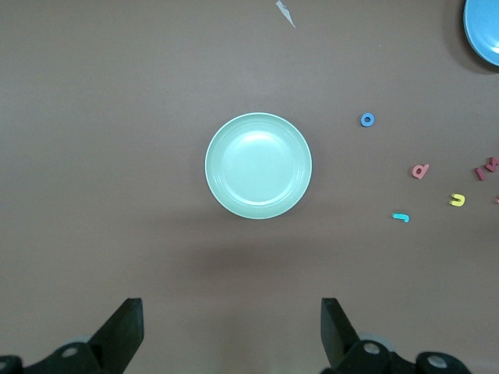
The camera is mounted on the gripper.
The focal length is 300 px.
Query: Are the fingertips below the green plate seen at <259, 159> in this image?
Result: Yes.
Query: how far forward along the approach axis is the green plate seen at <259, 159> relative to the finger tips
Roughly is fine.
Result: 17 inches.
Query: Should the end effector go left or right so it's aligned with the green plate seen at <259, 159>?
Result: Right.
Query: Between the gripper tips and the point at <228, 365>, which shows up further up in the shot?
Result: The gripper tips.
